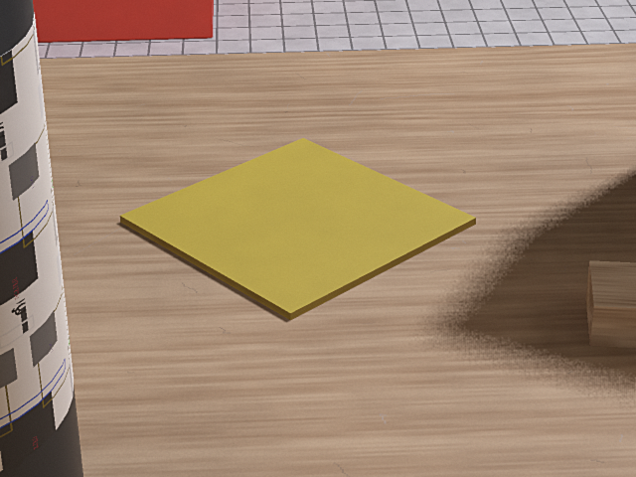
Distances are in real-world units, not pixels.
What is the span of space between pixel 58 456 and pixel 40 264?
62mm

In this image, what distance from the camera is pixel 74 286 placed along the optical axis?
0.562 metres

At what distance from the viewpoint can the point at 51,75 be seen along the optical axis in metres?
0.733

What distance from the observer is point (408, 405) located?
1.626 feet

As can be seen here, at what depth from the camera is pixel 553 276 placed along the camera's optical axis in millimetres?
566

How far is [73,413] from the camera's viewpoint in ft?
1.426

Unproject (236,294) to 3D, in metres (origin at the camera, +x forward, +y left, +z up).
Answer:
(0.556, 0.031, -0.021)

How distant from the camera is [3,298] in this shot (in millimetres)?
383

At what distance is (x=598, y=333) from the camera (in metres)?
0.523

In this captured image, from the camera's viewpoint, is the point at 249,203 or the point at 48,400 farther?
the point at 249,203

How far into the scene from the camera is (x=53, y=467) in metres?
0.423

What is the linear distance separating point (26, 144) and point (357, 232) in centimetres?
23.2

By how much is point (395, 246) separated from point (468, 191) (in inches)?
2.41

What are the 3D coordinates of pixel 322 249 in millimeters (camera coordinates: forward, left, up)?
(578, -2, -4)

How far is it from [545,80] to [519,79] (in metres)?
0.012

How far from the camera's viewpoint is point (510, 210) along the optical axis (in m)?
0.612

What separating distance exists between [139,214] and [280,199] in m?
0.058

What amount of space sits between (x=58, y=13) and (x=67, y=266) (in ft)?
6.223

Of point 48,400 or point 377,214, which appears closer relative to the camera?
point 48,400

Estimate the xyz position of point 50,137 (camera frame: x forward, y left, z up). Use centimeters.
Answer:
(67.3, 12.1, 4.5)
